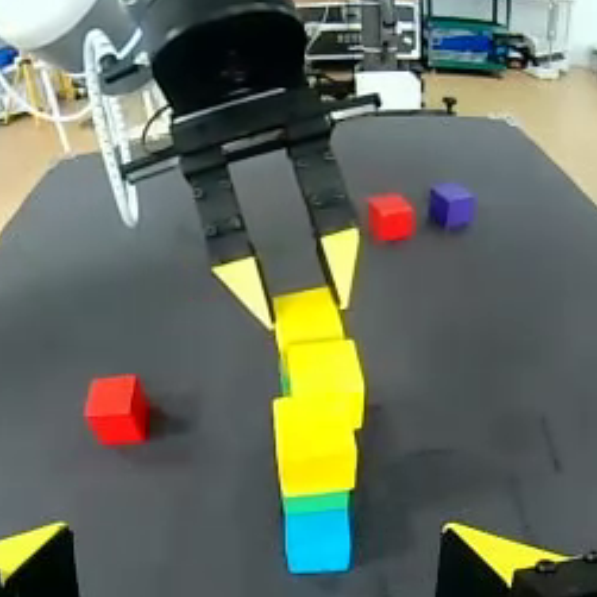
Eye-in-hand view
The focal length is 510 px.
- After rotating the image 180 degrees, is the red cube at pixel column 112, row 407 on the right or left of the small purple cube at pixel column 453, row 205?
- Right
- From the camera's view, a person staring at the small purple cube at pixel column 453, row 205 hears 'look at the blue cube at pixel column 315, row 533'. Which way do they turn, right or left?
- Left
- If someone behind the camera can't find the blue cube at pixel column 315, row 533, should I say check to the left or right of the red cube at pixel column 112, row 407?
- Right
- If a loop walks image rows from top to bottom, which of the small purple cube at pixel column 453, row 205 or the blue cube at pixel column 315, row 533 does it hit first?
- The small purple cube
